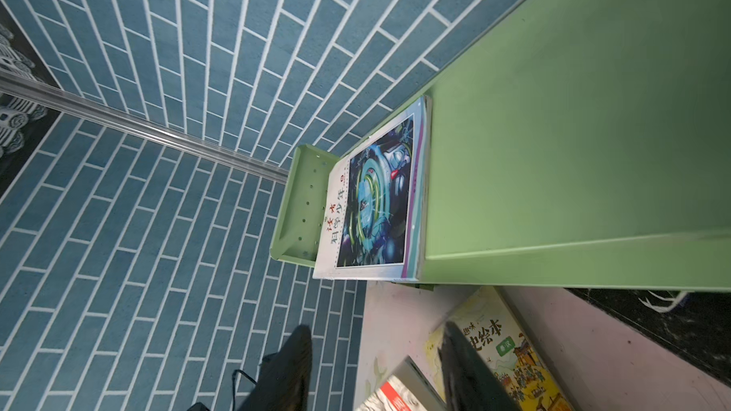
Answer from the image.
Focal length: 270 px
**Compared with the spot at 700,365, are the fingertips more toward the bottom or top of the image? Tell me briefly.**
The fingertips are closer to the top edge than the spot at 700,365.

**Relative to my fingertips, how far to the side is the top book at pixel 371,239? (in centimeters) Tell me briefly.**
0.4 centimetres to the right, more or less.

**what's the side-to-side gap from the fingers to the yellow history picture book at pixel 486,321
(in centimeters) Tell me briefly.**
It comes to 18.9 centimetres to the right.

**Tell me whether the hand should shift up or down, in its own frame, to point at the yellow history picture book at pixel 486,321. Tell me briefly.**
It's down.

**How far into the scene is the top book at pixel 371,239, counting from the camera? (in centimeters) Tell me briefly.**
Around 32.5 centimetres.

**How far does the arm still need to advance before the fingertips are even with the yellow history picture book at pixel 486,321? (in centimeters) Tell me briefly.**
22.9 centimetres along the approach axis.

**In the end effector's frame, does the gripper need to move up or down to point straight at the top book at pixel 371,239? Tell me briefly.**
You'd move down.

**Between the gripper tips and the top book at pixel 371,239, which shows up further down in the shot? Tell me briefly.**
In the shot, the gripper tips appear further down.

